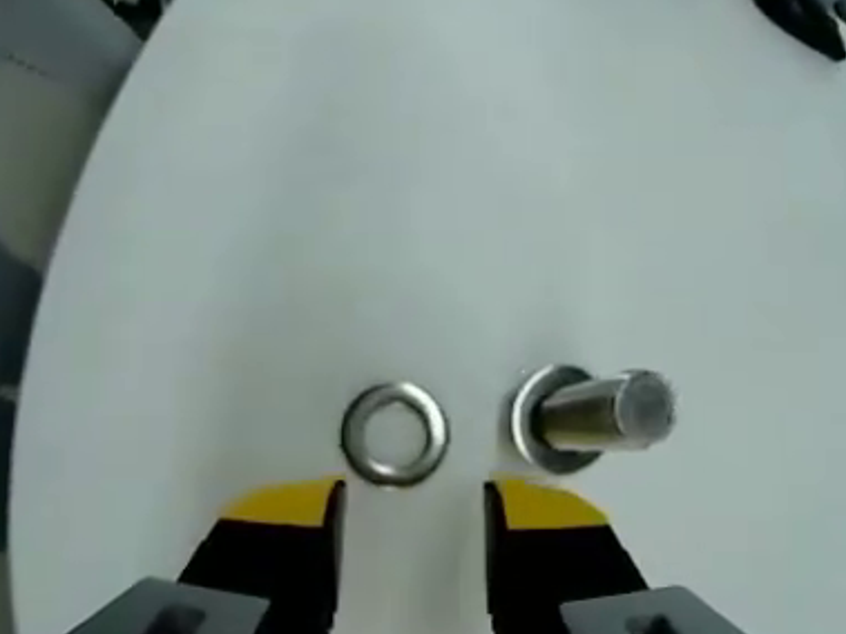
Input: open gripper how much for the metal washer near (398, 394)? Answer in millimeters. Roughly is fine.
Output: Close to 35 millimeters.
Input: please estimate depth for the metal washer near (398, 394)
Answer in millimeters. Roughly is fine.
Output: Approximately 154 millimeters.
